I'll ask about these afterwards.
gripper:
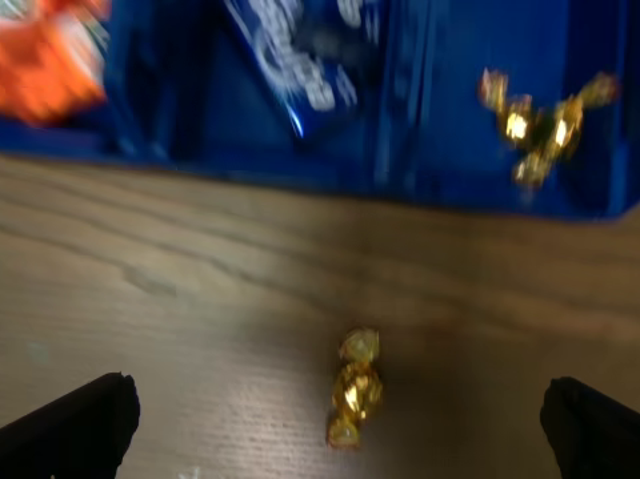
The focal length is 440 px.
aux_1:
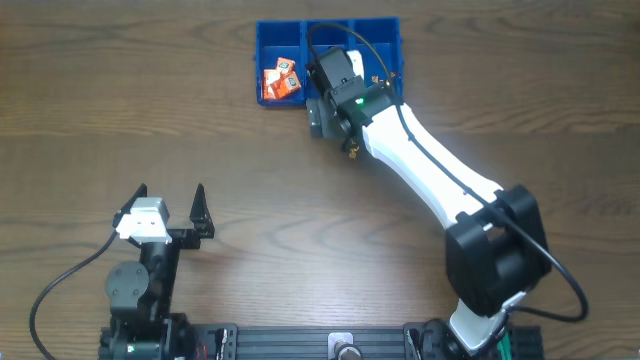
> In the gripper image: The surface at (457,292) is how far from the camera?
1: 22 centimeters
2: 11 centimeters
1
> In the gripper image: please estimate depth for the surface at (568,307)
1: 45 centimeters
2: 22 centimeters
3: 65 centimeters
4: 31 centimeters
2
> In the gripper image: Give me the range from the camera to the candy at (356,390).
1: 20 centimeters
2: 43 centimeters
1
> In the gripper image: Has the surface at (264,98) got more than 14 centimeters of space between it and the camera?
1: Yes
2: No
1
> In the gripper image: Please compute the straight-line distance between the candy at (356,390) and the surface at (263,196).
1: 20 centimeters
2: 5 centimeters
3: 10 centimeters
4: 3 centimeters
3
